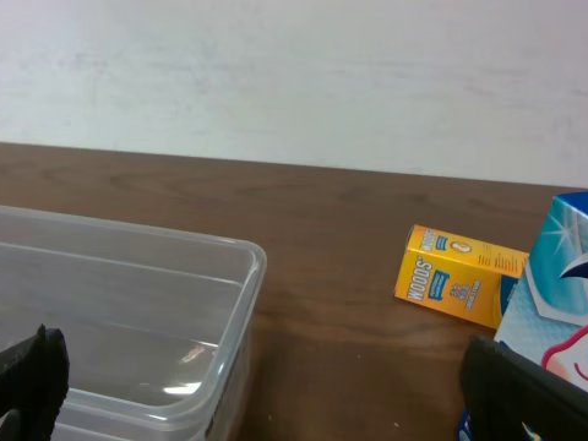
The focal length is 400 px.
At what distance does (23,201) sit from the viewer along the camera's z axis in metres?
0.48

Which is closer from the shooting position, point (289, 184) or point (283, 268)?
point (283, 268)

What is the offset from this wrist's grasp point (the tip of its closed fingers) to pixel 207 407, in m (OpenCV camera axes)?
(-0.029, 0.044, 0.069)

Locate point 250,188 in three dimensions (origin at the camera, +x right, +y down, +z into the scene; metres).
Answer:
(-0.061, -0.044, 0.542)

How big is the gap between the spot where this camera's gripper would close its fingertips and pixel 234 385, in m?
0.15

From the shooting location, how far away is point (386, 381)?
0.29 metres

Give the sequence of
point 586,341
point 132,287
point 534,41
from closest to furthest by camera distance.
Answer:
1. point 586,341
2. point 132,287
3. point 534,41

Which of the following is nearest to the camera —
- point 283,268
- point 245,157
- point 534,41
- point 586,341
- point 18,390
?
point 18,390

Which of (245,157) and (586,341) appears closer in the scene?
(586,341)

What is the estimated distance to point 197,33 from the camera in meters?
0.54

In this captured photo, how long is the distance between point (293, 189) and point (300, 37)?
7.88 inches

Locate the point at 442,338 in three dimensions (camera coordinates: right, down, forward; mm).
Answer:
(119, 95, 330)

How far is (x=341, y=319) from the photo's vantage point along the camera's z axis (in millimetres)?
342

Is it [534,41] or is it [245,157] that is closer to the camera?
[534,41]

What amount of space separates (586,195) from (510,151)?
1.409ft

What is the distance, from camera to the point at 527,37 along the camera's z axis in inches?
19.29

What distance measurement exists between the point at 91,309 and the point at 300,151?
38.2cm

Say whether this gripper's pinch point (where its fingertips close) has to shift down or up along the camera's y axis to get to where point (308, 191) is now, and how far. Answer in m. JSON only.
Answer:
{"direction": "up", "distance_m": 0.073}

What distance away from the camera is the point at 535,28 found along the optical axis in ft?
1.59

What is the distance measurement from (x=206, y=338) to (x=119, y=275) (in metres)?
0.08

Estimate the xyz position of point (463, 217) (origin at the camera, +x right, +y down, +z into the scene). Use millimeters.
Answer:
(204, -4, 498)

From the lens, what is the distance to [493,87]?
20.55 inches

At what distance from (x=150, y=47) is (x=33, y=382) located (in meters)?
0.58

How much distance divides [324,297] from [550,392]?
0.29 m

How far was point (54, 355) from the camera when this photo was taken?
86 millimetres

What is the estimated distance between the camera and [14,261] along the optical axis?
0.30m

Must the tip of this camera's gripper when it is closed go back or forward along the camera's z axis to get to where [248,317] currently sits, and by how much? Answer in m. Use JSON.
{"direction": "forward", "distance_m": 0.112}
